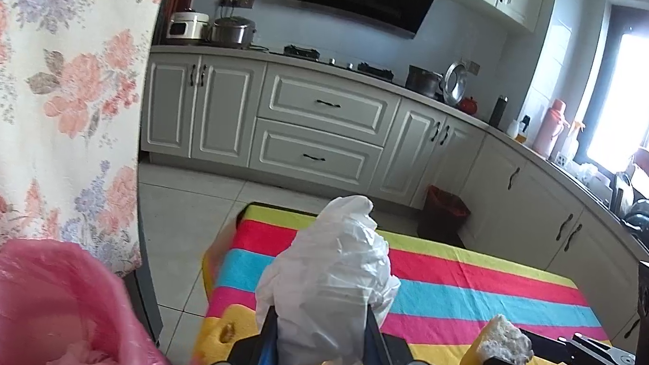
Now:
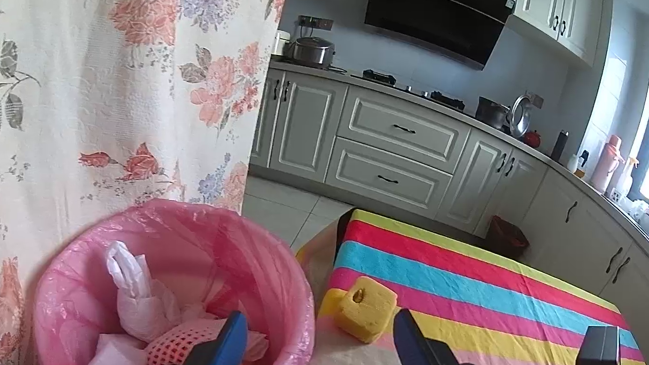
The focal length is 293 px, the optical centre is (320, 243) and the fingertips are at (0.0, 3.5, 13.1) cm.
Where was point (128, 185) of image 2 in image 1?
out of view
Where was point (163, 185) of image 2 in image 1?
[17, 222]
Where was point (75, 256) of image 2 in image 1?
out of view
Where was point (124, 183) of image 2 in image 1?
out of view
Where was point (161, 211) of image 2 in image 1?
[16, 254]
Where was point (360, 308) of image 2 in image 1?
[227, 351]
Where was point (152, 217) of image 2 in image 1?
[8, 262]
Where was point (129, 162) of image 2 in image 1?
out of view
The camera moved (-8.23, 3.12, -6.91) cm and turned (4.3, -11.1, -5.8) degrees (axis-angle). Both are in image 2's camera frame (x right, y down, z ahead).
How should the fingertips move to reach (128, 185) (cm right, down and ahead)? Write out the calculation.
In image 1: out of view, so can't triangulate
Estimated depth ≈ 26.1 cm
Right of the camera ≈ -20.6 cm
Down from the camera ≈ -6.3 cm
Offset = (right, down, depth) − fingertips = (-20.6, -6.3, 26.1) − (0.0, 3.5, 13.1) = (-20.6, -9.8, 13.0) cm
Would closing now pinch that exact spot? no
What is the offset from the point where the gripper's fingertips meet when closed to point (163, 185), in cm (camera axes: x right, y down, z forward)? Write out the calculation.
In image 1: (17, 222)
Lens distortion: too large to triangulate
Estimated depth ≈ 29.6 cm
Right of the camera ≈ -17.9 cm
Down from the camera ≈ -6.7 cm
Offset = (right, down, depth) − fingertips = (-17.9, -6.7, 29.6) − (0.0, 3.5, 13.1) = (-17.9, -10.2, 16.5) cm
Would closing now pinch that exact spot? no
